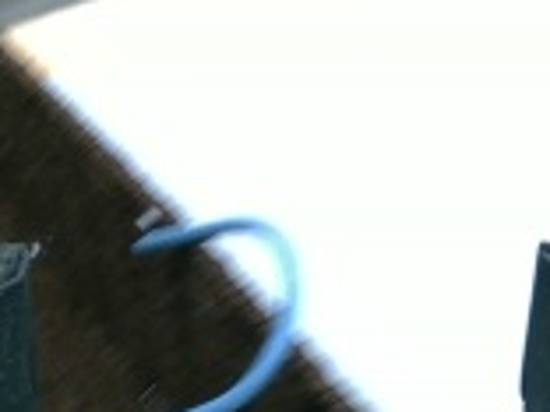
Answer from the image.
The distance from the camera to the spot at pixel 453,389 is 31.2 cm.
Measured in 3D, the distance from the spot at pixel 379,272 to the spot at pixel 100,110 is 18.5 cm.
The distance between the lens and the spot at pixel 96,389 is 29.0 cm.
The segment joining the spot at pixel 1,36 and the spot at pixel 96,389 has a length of 13.6 cm.
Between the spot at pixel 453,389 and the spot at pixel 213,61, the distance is 25.1 cm.
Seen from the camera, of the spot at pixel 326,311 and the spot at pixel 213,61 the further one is the spot at pixel 213,61.
